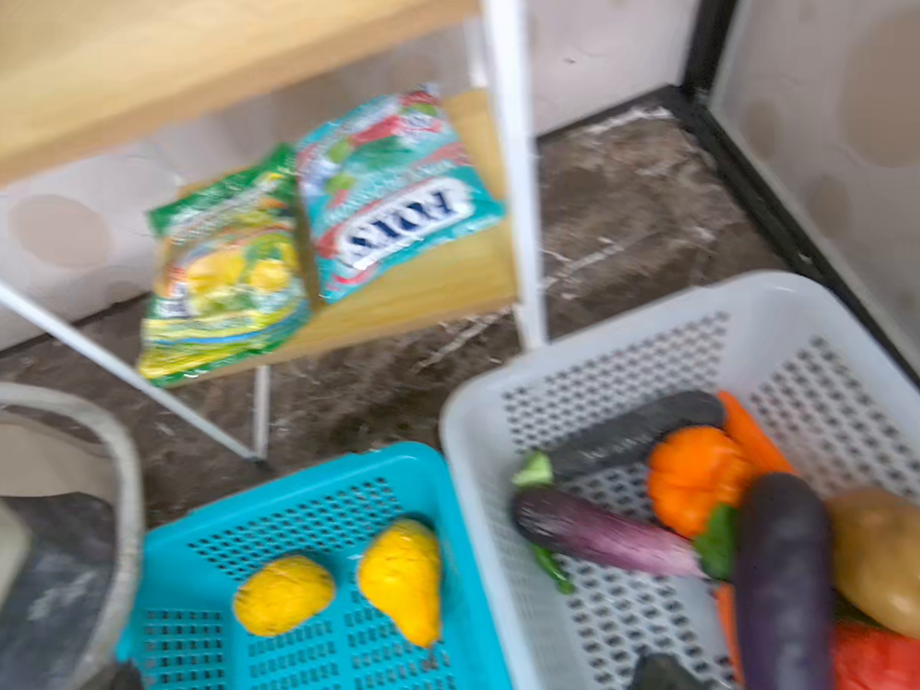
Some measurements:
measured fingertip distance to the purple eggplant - 29.0 cm
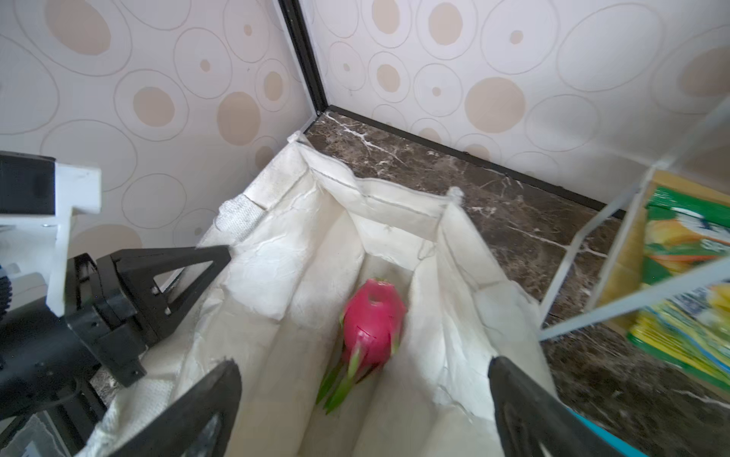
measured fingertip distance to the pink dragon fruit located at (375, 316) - 25.8 cm
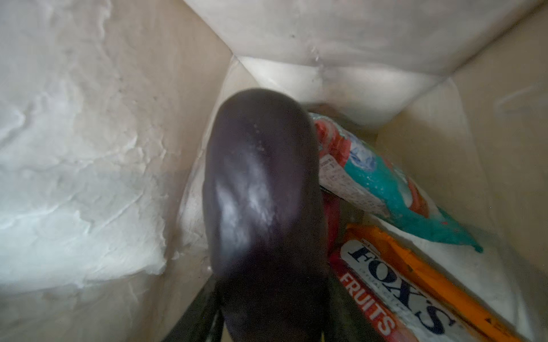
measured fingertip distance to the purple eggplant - 4.9 cm
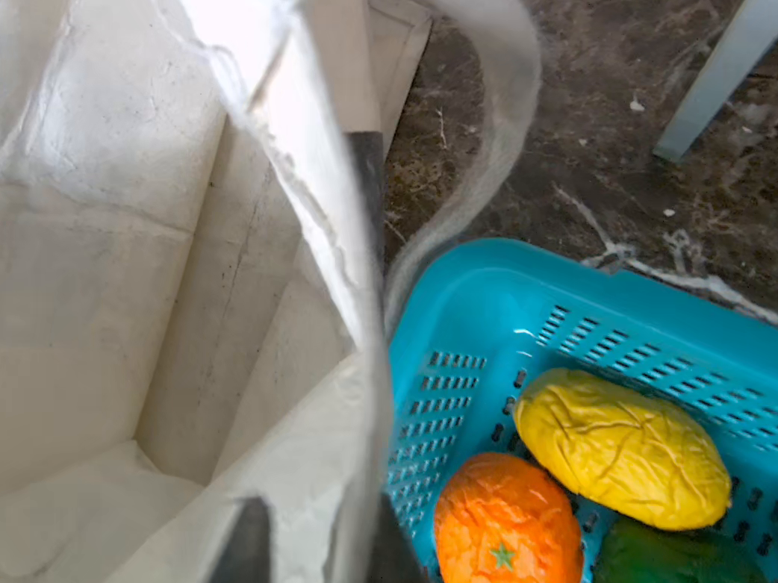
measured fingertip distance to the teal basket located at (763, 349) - 15.5 cm
